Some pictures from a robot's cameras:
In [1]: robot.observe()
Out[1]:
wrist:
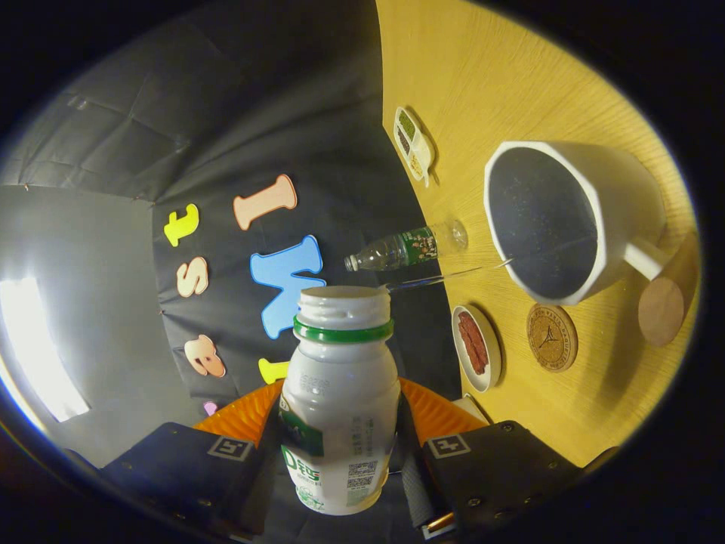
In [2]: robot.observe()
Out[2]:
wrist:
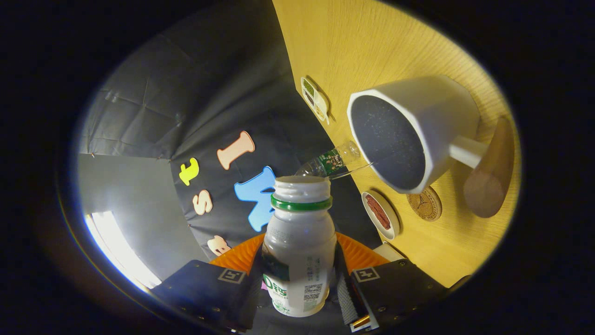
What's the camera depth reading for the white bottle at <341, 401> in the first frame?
Approx. 8.4 centimetres
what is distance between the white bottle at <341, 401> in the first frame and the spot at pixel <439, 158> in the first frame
Approx. 46.3 centimetres
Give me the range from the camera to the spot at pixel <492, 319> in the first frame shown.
Approx. 36.2 centimetres
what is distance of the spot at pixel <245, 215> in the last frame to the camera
Approx. 86.0 centimetres
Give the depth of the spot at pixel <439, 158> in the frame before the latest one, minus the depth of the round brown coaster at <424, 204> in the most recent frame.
21.0 centimetres
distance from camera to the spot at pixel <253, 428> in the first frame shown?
Approx. 7.4 centimetres
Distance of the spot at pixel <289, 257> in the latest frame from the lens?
Approx. 8.7 centimetres
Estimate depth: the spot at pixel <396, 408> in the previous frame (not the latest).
Approx. 9.7 centimetres
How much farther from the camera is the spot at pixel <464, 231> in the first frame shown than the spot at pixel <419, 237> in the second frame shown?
17.0 centimetres
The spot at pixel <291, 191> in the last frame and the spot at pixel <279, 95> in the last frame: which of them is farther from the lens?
The spot at pixel <279, 95> in the last frame
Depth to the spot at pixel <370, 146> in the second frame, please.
Approx. 10.6 centimetres
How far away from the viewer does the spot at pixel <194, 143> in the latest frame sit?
Approx. 102.9 centimetres
